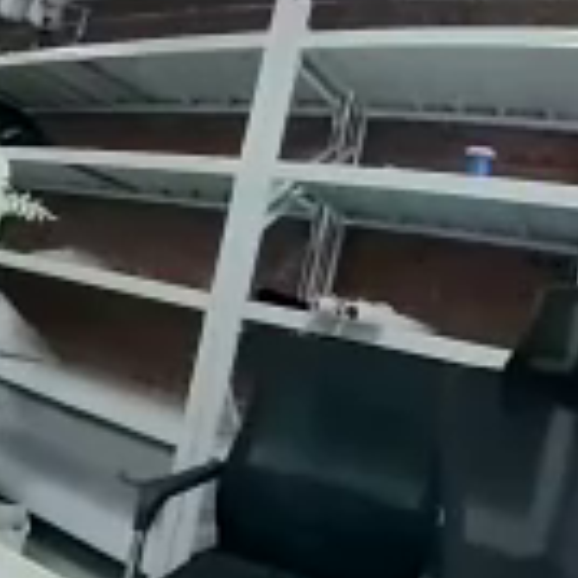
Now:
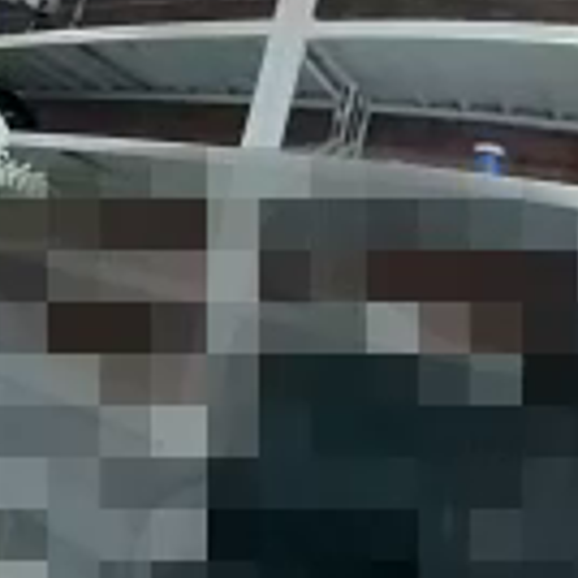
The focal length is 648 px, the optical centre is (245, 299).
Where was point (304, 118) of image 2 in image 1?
[302, 126]
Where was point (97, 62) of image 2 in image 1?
[100, 77]
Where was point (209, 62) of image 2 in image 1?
[209, 74]
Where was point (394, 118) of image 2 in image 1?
[391, 123]
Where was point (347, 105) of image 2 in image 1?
[344, 112]
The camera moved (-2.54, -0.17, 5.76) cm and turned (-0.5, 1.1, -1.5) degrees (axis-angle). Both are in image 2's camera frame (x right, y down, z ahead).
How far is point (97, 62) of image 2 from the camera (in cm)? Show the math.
In image 1: (100, 77)
Lens distortion: too large to triangulate
Depth by eye ≈ 253.7 cm
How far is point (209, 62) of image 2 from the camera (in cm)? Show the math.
In image 1: (209, 74)
Lens distortion: too large to triangulate
Depth by eye ≈ 227.3 cm
